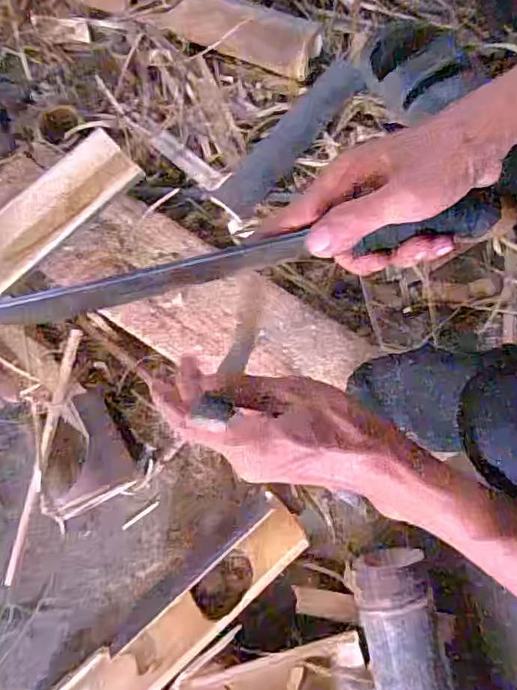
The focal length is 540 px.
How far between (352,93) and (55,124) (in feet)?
1.138

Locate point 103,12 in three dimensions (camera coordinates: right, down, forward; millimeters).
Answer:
(-190, -415, 604)

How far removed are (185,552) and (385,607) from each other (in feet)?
0.649

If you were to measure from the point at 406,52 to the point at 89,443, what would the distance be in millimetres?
551

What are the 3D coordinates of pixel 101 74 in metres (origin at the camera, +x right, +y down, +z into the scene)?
(-0.188, -0.335, 0.610)

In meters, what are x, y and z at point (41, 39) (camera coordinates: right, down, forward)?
(-0.267, -0.387, 0.620)

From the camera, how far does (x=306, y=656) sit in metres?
0.553

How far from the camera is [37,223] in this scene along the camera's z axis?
1.830 feet

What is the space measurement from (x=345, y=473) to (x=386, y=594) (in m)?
0.236

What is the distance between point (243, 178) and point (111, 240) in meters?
0.155

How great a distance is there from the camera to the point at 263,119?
1.908 ft

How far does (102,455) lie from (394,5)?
1.988 ft

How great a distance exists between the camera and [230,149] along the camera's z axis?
1.902 feet

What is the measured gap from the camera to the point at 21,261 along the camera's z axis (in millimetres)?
558

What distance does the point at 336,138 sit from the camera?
1.883 feet

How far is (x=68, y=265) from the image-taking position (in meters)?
0.570

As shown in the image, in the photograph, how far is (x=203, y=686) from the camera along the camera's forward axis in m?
0.555

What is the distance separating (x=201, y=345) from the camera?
551 mm
